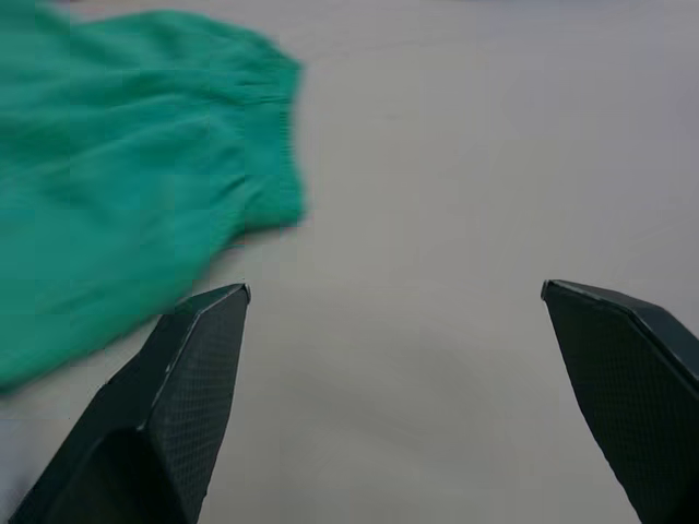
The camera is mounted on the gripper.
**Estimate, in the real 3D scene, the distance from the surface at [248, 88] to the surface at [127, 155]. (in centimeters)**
10.6 centimetres

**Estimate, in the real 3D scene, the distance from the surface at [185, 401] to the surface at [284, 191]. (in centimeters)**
17.9 centimetres

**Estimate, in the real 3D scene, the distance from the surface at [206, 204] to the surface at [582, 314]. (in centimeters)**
18.3 centimetres

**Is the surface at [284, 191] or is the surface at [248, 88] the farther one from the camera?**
the surface at [248, 88]

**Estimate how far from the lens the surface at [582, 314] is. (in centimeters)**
8.5 centimetres

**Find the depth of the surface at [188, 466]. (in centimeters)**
6.4 centimetres

